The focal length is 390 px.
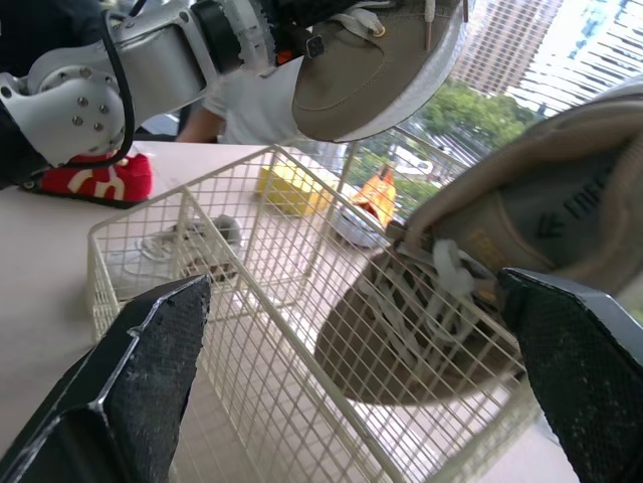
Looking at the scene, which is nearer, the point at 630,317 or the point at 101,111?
the point at 630,317

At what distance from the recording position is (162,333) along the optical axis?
0.074m

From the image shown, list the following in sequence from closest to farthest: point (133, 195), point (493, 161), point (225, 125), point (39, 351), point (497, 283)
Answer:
point (497, 283) → point (493, 161) → point (39, 351) → point (133, 195) → point (225, 125)

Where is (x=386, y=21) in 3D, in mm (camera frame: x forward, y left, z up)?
(207, -35, 118)

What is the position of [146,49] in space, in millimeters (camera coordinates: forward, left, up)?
(219, 99, 109)

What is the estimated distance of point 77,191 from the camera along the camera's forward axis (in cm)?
48.6

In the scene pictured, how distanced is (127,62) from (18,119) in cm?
6.6

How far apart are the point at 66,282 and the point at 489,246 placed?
14.83 inches

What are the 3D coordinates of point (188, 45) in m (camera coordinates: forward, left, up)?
(0.232, 0.079, 0.118)

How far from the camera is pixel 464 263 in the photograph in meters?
0.203

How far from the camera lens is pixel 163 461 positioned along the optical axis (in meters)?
0.071

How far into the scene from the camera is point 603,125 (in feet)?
0.494

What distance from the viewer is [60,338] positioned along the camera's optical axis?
12.76 inches

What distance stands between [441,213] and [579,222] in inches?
2.45

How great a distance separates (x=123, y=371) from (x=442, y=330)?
19.3 cm

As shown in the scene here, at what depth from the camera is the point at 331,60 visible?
24.0 centimetres

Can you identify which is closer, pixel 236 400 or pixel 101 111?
pixel 101 111

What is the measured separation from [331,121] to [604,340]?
194 millimetres

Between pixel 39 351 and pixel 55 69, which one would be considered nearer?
pixel 55 69

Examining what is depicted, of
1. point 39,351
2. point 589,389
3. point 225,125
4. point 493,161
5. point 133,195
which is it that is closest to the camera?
point 589,389

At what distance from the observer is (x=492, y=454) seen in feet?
0.647

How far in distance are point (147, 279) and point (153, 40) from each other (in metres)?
0.218

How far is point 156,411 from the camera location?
0.070 metres
